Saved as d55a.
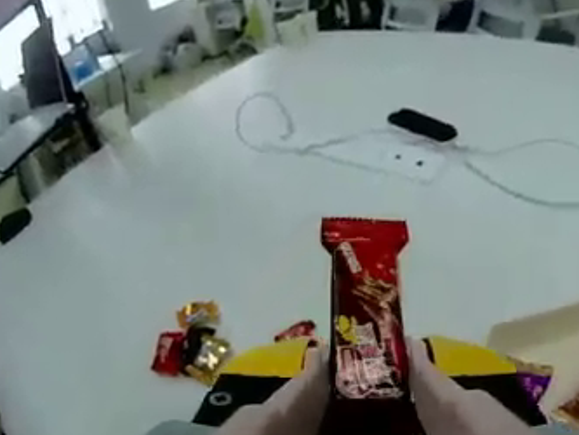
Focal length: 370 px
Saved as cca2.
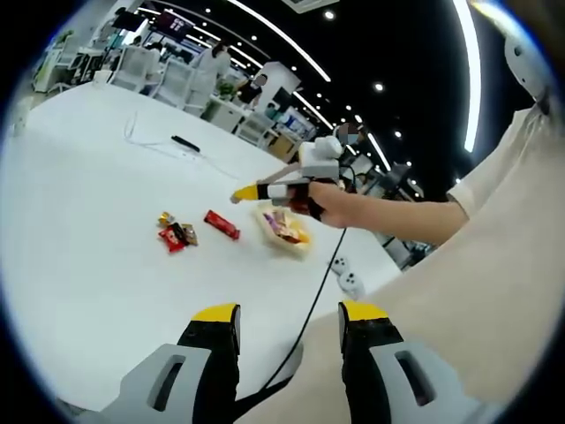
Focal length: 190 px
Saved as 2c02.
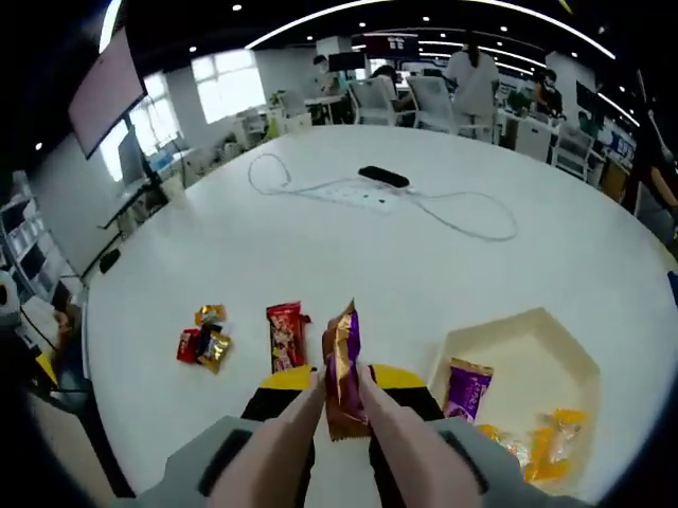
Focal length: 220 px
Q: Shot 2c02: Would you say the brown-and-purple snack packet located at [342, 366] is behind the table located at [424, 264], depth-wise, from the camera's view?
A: no
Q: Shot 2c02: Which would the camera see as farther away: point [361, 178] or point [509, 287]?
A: point [361, 178]
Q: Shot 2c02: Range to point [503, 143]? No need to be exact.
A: It's roughly 186 centimeters from the lens.
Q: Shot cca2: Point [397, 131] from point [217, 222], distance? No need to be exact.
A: Roughly 510 centimeters in a straight line.
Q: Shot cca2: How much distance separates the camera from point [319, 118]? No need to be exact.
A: Around 544 centimeters.
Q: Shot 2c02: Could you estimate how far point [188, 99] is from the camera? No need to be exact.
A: It's 281 centimeters away.
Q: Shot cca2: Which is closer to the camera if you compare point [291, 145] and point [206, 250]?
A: It looks like point [206, 250] is nearer.
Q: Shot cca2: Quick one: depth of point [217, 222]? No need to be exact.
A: Estimated at 37 centimeters.
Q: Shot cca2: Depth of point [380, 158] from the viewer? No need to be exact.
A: Somewhere near 493 centimeters.
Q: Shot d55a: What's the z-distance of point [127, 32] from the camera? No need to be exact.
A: The depth is 413 centimeters.
